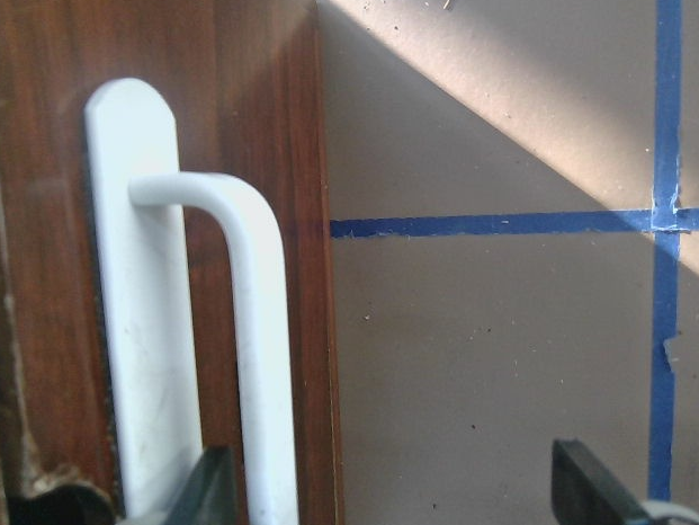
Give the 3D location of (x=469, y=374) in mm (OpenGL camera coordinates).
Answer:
(61, -57, -265)

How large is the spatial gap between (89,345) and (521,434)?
8.61 inches

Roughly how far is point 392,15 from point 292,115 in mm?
79

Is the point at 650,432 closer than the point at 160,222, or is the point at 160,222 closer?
the point at 160,222

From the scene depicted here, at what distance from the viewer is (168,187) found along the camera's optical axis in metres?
0.11

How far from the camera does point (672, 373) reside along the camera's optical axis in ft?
0.78

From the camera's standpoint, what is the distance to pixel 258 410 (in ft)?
0.37

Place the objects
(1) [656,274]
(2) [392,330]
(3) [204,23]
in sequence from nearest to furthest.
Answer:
(3) [204,23]
(1) [656,274]
(2) [392,330]

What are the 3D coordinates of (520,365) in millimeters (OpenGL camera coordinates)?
(84, -51, -257)

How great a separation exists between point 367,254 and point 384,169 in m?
0.04

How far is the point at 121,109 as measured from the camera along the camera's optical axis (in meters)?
0.11

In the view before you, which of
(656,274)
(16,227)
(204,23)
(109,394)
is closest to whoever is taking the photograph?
(16,227)

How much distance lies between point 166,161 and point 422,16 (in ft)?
0.58

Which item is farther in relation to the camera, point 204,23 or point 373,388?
point 373,388

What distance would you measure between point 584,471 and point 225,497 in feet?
0.30

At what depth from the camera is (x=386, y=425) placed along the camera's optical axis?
282 mm

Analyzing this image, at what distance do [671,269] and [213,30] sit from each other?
21.2 centimetres

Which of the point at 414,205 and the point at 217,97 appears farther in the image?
the point at 414,205

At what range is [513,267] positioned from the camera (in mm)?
252

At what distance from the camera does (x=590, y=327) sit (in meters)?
0.24

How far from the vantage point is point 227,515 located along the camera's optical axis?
140 mm

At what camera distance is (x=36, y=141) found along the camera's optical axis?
0.10 metres

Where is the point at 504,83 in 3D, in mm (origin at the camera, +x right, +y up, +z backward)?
(72, 83, -243)
